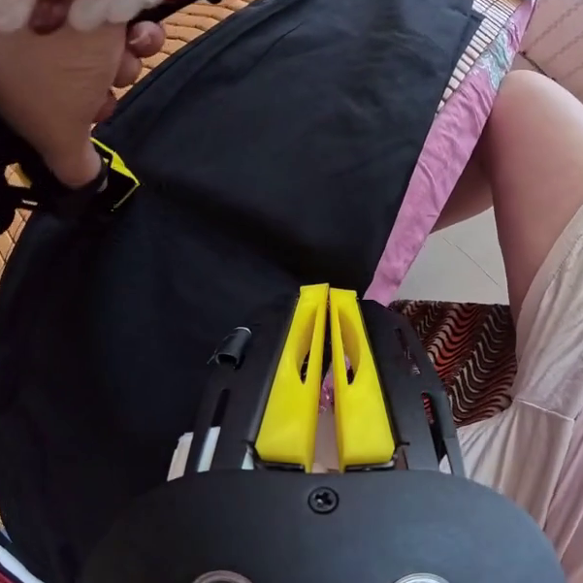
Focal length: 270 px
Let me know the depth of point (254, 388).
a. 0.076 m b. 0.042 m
a.
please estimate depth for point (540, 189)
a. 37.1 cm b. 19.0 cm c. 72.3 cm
b.
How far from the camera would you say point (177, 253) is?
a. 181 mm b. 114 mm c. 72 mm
a.
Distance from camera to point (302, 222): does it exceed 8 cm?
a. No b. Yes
b.
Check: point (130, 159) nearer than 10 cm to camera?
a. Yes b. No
b.
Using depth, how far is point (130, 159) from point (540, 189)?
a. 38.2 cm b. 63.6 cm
a.
